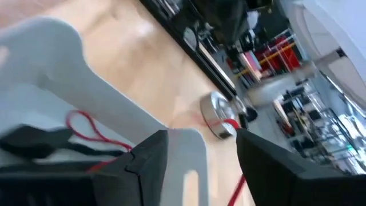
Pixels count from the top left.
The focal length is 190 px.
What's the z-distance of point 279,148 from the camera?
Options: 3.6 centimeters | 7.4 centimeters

7.4 centimeters

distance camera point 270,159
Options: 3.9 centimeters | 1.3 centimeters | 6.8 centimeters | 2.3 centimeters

6.8 centimeters

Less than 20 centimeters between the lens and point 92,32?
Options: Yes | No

No

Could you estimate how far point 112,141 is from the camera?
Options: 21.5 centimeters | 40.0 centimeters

21.5 centimeters

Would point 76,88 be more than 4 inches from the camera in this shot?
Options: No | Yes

Yes

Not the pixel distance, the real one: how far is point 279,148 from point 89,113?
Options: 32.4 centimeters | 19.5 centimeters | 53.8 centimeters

19.5 centimeters

